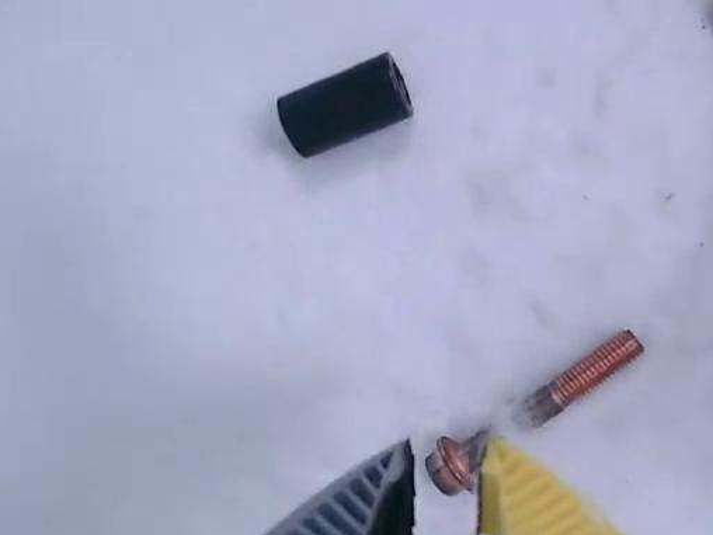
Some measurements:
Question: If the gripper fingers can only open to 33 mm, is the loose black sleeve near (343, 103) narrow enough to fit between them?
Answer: Yes

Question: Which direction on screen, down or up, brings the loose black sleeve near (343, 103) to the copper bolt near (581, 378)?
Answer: down

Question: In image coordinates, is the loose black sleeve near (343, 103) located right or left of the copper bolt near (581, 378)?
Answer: left

